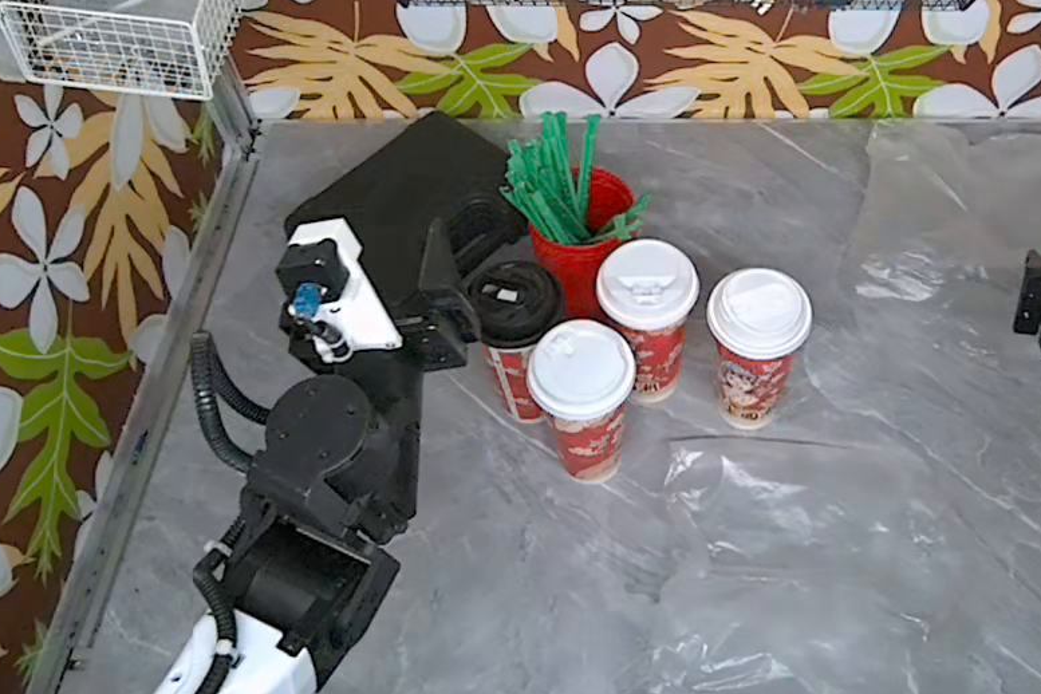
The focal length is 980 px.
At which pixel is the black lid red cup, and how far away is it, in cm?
(508, 303), 84.9 cm
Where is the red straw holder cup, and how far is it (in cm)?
(607, 193), 98.1 cm
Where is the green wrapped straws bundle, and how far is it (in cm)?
(555, 193), 97.0 cm
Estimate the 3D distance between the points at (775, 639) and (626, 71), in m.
0.675
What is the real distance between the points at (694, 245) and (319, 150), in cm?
48.5
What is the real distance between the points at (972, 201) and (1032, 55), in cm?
22.5
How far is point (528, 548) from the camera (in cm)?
89.9
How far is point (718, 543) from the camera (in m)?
0.874
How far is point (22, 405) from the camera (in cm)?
84.3
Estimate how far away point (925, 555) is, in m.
0.892
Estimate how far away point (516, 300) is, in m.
0.849
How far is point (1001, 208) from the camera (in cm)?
109.1
